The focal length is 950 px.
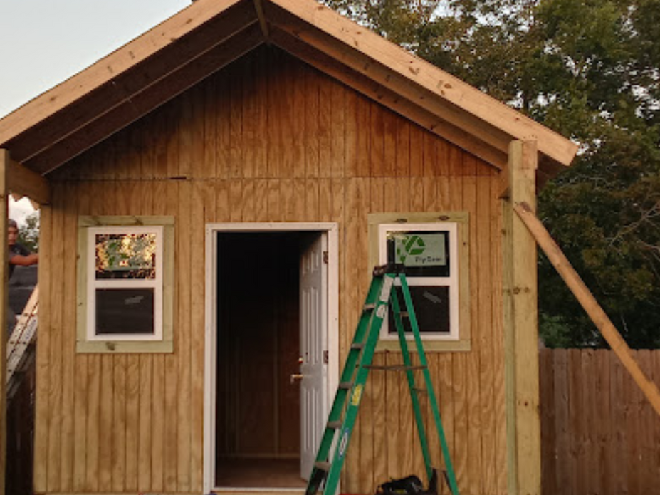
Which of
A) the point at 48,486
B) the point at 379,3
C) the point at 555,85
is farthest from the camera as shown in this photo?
the point at 379,3

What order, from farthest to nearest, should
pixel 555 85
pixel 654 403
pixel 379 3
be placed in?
pixel 379 3
pixel 555 85
pixel 654 403

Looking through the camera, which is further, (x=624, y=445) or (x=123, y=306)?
(x=624, y=445)

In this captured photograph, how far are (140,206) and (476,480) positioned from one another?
3428 millimetres

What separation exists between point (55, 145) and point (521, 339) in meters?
3.82

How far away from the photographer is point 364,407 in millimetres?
7548

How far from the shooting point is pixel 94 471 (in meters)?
7.46

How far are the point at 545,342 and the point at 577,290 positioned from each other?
11689 millimetres

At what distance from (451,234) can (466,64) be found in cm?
1074

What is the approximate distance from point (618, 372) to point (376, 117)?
3.94m

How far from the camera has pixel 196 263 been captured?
7587 millimetres

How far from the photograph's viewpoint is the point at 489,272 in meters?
7.56

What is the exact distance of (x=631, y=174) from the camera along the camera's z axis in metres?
15.6

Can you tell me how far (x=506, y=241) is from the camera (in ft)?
24.6

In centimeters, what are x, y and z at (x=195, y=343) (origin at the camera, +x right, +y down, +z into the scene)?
(-107, 76, 755)

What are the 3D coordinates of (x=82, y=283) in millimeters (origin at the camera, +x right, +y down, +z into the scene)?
(-1973, 290, 7585)

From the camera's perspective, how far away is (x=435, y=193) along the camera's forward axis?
7627 millimetres

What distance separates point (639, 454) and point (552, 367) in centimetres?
122

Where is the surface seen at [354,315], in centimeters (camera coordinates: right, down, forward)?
(19, 54, 756)

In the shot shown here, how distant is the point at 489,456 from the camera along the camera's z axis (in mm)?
7441

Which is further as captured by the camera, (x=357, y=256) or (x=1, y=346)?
(x=357, y=256)

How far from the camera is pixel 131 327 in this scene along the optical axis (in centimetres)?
756
